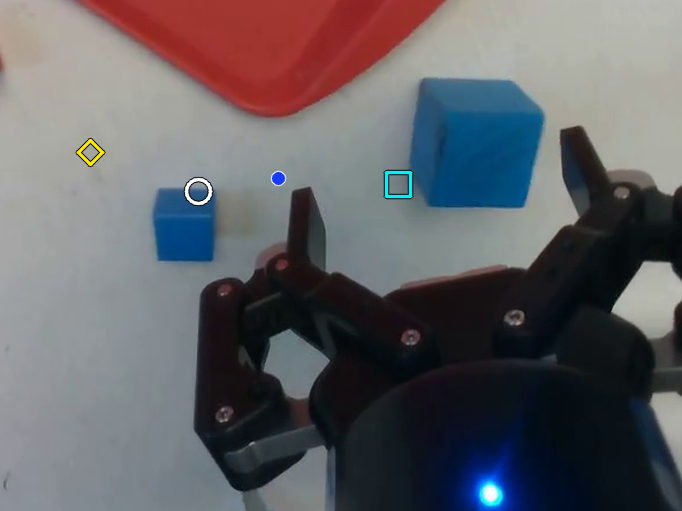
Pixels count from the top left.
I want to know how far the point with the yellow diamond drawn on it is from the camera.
roughly 0.358 meters

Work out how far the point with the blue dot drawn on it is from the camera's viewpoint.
roughly 0.376 meters

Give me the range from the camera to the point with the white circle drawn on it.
roughly 0.372 meters

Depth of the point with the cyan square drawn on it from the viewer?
roughly 0.386 meters

